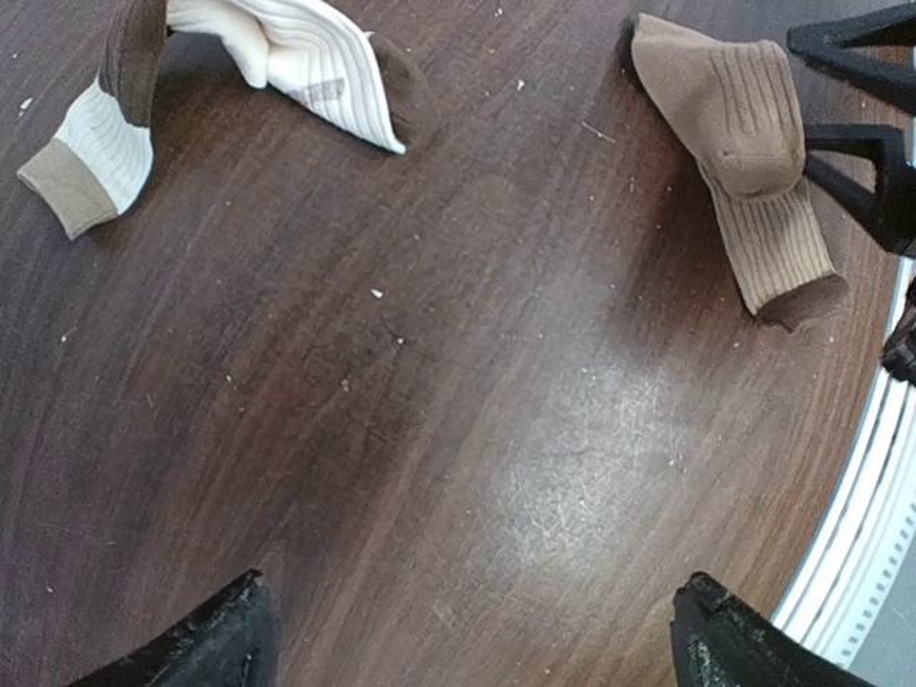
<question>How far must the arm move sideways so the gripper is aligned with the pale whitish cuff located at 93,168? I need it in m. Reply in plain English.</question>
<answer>The off-center distance of the pale whitish cuff located at 93,168 from the gripper centerline is 0.178 m left.</answer>
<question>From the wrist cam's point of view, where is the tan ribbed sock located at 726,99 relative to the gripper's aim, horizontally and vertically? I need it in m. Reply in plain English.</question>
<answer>The lateral and vertical move bringing the gripper in line with the tan ribbed sock located at 726,99 is 0.114 m right and 0.121 m up.</answer>
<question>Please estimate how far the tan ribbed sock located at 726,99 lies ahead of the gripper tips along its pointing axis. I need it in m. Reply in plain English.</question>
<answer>Ignoring sideways offset, the tan ribbed sock located at 726,99 is ahead of the fingertips along the gripper's pointing direction by 0.149 m.</answer>
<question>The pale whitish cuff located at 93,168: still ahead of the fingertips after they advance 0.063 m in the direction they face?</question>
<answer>Yes.</answer>
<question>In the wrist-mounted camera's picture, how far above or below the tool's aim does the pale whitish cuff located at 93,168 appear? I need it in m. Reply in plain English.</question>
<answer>Seen from the wrist camera, the pale whitish cuff located at 93,168 sits off the gripper axis vertically, at 0.099 m up.</answer>
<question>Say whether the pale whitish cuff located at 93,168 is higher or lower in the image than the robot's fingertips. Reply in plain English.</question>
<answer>The pale whitish cuff located at 93,168 is higher in the image.</answer>
